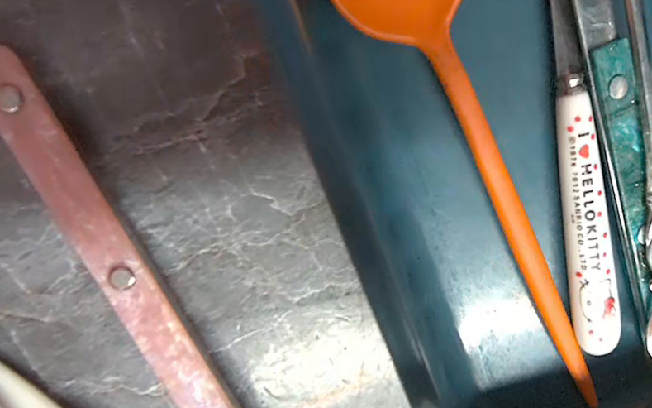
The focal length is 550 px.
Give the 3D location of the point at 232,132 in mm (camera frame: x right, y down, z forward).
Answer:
(-23, -18, 159)

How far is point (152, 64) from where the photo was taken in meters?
0.154

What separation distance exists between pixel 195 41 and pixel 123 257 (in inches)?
2.12

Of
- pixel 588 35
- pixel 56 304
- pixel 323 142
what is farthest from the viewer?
pixel 56 304

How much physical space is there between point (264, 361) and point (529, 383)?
8.7cm

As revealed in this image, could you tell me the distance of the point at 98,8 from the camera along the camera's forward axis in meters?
0.150

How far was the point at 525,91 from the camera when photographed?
15.7cm

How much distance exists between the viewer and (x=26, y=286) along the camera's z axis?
0.543 ft

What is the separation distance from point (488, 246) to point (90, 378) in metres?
0.118

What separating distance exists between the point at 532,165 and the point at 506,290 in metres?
0.039

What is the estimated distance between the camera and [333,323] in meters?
0.174

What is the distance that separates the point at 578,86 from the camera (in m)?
0.150

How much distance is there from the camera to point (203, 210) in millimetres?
163

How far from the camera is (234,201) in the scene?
16.3cm

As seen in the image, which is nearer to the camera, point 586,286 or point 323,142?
point 323,142

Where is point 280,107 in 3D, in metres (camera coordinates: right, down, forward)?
(-0.011, -0.025, 0.158)

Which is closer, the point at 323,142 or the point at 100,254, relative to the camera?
the point at 323,142

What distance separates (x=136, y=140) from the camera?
158 millimetres

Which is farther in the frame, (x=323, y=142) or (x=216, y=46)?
(x=216, y=46)

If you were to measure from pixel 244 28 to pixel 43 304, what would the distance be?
8.6 centimetres

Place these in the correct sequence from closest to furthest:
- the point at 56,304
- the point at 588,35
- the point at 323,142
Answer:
the point at 323,142 < the point at 588,35 < the point at 56,304

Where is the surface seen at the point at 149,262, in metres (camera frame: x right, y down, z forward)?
(-0.044, 0.014, 0.161)

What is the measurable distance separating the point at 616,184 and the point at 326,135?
10.8 cm
